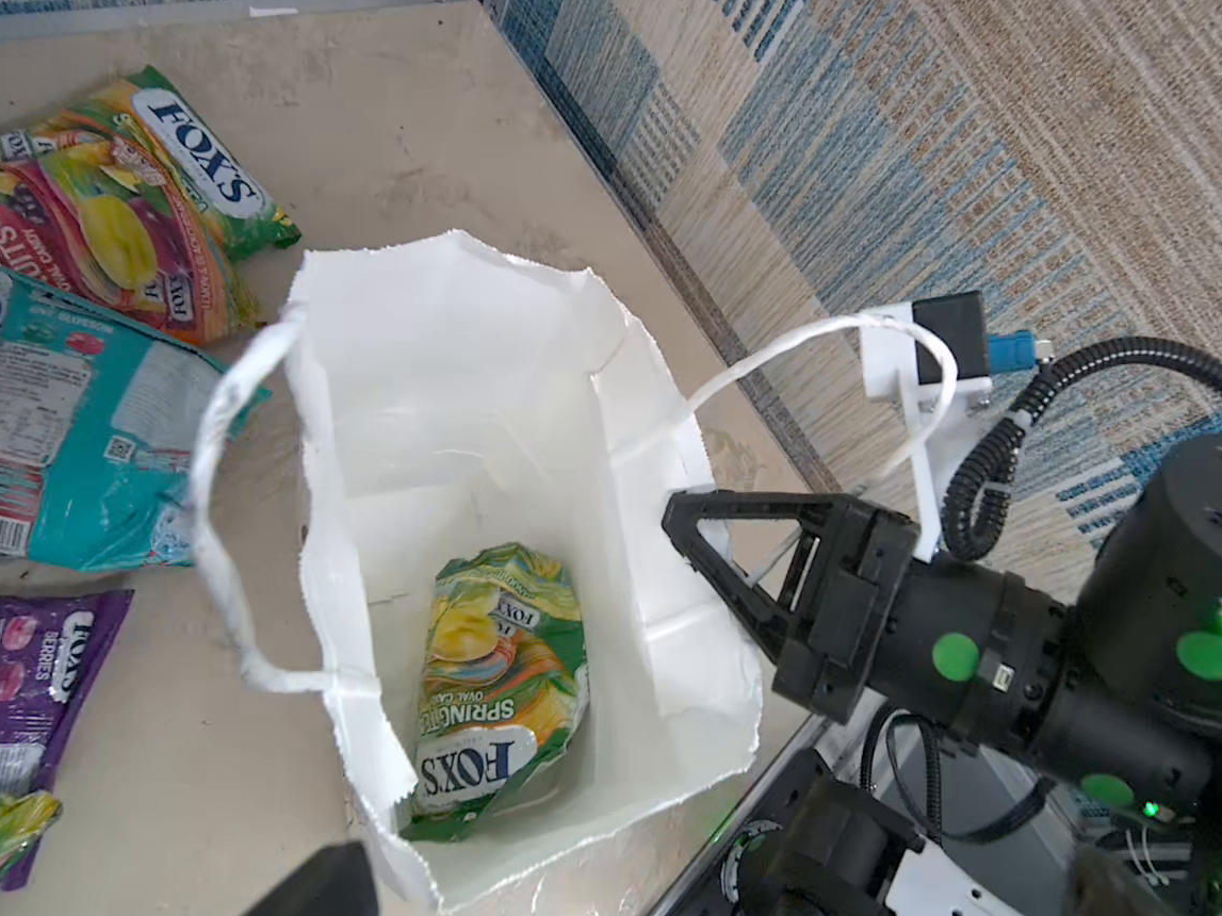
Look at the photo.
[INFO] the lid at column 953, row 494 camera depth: not in the image
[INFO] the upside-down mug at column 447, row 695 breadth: upside-down mug not visible
